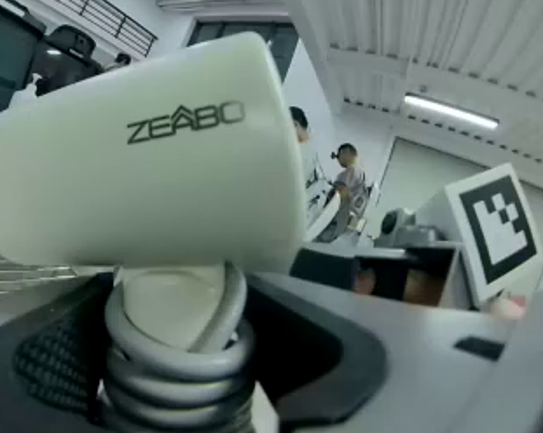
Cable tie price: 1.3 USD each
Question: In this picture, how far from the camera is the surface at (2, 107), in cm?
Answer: 67.7

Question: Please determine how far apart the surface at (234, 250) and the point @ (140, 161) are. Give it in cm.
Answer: 4.3

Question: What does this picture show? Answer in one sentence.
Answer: A wide-angle close-up of a pale, rounded object with a coiled grey cable beneath it, in a bright indoor space with people and a box bearing a black-and-white square marker in the background.

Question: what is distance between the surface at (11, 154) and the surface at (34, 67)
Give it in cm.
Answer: 170.2

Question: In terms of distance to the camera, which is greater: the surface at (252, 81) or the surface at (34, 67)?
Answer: surface at (34, 67)

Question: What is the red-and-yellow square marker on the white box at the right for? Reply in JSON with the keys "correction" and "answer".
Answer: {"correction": "The square marker is black and white, not red and yellow.", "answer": "It looks like a fiducial marker, the kind cameras use for tracking position, though its exact use here isn't shown."}

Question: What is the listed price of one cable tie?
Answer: 1.3 USD

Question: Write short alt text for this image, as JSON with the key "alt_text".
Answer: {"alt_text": "Close view of a pale device with dark lettering, with people and a ceiling light in a white room behind it."}

